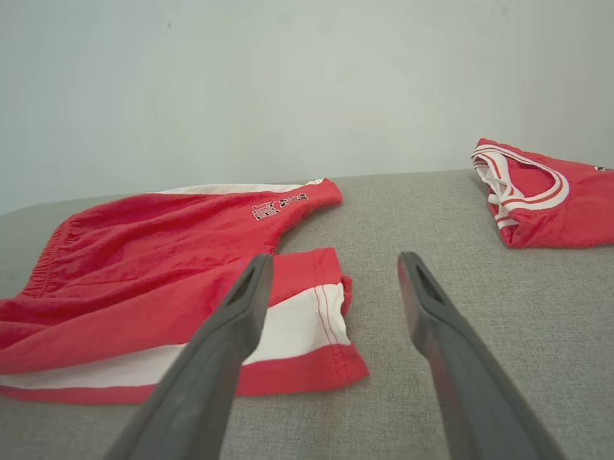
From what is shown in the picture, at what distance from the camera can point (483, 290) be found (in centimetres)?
22.0

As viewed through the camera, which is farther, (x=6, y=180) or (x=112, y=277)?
(x=6, y=180)

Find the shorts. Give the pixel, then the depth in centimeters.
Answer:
[148, 255], 29.1 centimeters

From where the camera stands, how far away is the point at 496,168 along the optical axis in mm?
328

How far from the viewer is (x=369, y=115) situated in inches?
23.51

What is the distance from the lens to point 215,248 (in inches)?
11.37

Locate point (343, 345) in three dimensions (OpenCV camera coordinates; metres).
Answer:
(0.020, 0.065, 0.171)

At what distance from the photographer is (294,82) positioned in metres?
0.598

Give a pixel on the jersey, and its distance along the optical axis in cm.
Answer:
(589, 204), 25.6 cm

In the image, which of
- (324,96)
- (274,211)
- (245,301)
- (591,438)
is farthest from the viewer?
(324,96)

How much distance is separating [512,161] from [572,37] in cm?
33.8

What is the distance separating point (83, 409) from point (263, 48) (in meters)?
0.581

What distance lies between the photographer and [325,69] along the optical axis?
577mm

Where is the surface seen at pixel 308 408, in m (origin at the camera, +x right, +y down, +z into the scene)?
(0.000, 0.104, 0.174)

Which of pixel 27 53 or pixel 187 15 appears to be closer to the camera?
pixel 187 15

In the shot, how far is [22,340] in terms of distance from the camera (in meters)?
0.220

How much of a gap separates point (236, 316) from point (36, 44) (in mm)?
854

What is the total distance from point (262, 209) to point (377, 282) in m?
0.161

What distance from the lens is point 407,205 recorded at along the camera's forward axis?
346 millimetres
